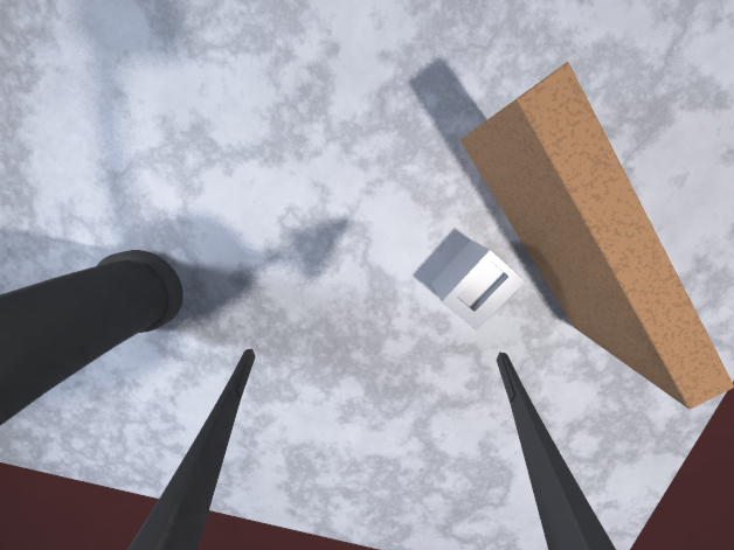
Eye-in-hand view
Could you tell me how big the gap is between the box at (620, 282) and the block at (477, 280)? 30 mm
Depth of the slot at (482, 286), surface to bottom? 9 mm
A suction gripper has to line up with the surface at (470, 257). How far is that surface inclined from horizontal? 90°
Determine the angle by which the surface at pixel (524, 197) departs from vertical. 0°
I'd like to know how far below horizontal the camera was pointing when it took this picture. 76°
